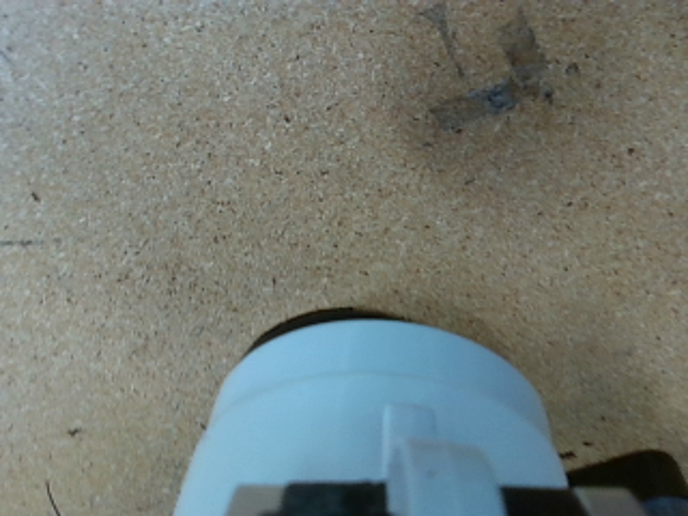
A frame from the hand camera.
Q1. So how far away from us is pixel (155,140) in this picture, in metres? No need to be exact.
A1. 0.26 metres.

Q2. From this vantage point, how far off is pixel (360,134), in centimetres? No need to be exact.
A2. 26 centimetres.

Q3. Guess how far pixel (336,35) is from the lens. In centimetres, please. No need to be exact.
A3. 24 centimetres.

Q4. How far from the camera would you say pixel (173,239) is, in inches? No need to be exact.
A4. 11 inches.

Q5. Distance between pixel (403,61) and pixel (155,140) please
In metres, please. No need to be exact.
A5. 0.10 metres.

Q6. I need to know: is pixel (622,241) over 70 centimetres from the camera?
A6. No.

